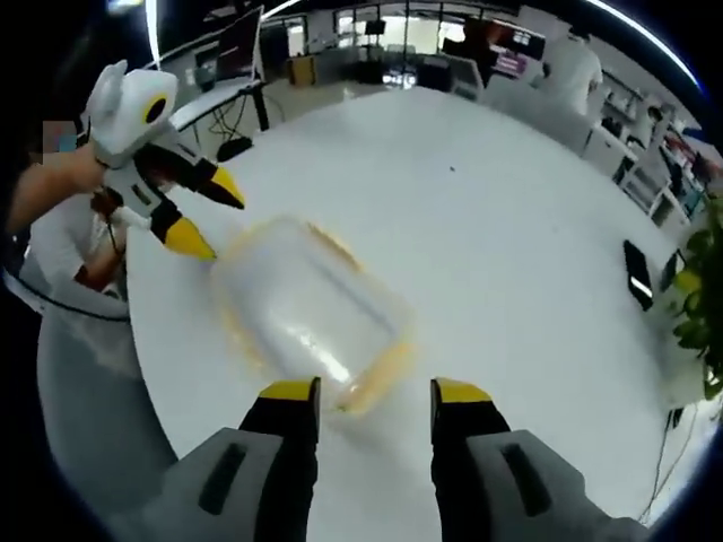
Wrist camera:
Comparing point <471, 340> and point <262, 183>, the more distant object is point <262, 183>.
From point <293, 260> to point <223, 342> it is 5.1 inches.
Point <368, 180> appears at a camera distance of 14.2 inches.
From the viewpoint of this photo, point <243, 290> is 10.0 inches away.
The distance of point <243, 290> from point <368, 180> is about 9.8 inches.
